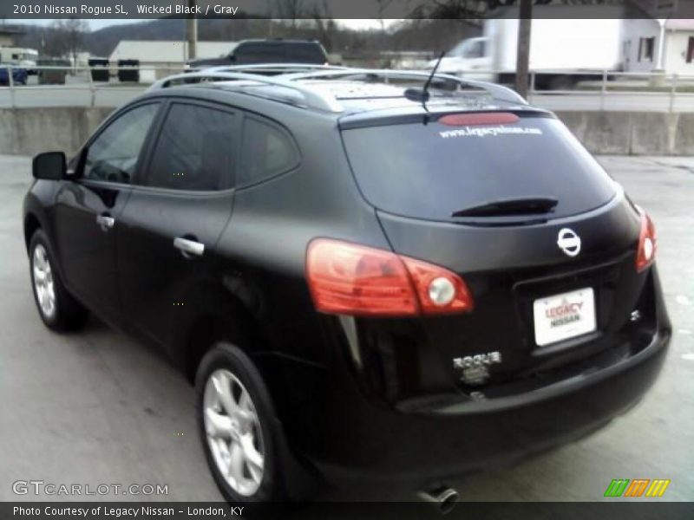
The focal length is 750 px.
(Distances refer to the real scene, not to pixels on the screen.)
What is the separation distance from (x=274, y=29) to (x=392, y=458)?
3687 centimetres

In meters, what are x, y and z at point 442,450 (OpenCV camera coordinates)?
(0.31, 0.61, 2.41)

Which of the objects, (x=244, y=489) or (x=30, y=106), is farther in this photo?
(x=30, y=106)

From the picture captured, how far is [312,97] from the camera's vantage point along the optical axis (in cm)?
296

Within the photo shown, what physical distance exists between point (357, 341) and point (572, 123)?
43.8 ft

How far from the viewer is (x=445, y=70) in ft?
75.5

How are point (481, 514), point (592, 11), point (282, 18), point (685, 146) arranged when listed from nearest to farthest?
point (481, 514)
point (685, 146)
point (592, 11)
point (282, 18)

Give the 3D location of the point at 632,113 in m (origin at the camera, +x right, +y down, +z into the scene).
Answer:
(5.62, -2.87, 14.72)

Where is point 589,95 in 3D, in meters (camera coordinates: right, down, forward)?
(5.41, -3.67, 16.70)

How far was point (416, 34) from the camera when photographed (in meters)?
26.2

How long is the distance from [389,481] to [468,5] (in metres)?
35.6

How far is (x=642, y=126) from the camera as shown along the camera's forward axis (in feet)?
48.2

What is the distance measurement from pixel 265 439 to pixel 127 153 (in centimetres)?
201

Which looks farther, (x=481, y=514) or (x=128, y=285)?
(x=128, y=285)

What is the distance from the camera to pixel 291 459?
2.60 metres

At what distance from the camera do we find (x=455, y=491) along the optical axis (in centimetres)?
259

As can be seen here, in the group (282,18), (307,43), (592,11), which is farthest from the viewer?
(282,18)

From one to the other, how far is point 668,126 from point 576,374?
1350cm

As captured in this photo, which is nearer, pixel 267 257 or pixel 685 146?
pixel 267 257

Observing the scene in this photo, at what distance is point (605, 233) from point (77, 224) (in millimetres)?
2875

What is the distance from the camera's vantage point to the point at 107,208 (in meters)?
3.91

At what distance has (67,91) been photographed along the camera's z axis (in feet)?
57.7

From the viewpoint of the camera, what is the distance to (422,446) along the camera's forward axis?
2.40 m
